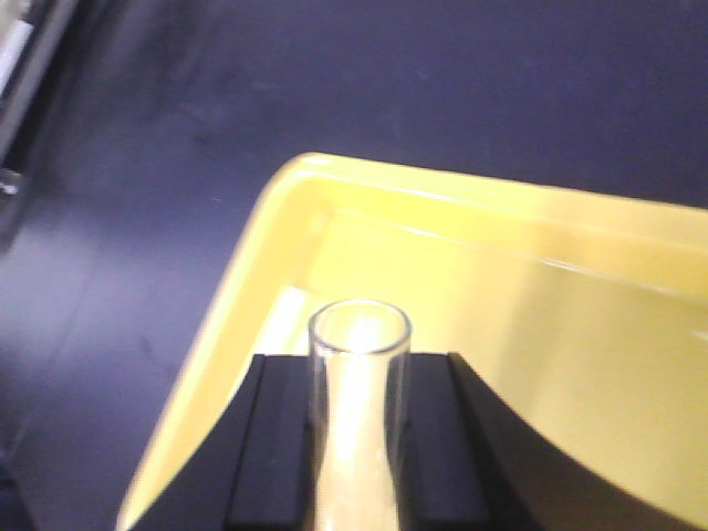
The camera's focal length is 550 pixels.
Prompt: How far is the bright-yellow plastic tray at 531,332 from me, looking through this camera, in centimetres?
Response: 22.6 centimetres

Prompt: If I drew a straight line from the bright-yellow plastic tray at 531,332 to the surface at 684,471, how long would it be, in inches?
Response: 2.8 inches

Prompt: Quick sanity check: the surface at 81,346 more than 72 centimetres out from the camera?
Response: No

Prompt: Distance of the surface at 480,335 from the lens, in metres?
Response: 0.241 metres

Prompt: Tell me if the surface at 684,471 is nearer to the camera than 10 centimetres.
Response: No

